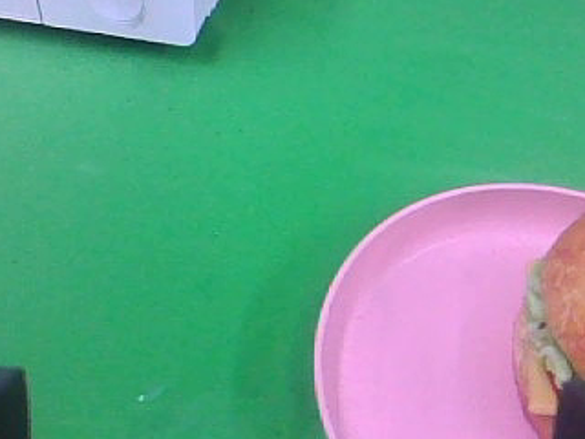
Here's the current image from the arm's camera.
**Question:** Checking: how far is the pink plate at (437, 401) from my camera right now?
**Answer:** 38.4 cm.

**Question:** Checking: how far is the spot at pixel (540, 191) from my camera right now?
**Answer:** 42.8 cm.

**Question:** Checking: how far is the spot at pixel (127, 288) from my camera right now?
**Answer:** 43.2 cm.

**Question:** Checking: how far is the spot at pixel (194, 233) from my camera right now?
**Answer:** 45.5 cm.

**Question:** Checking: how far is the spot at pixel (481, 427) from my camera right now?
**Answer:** 37.8 cm.

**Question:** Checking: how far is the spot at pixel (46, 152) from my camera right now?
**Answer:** 49.0 cm.

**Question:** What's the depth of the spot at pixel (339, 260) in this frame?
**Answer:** 44.4 cm.

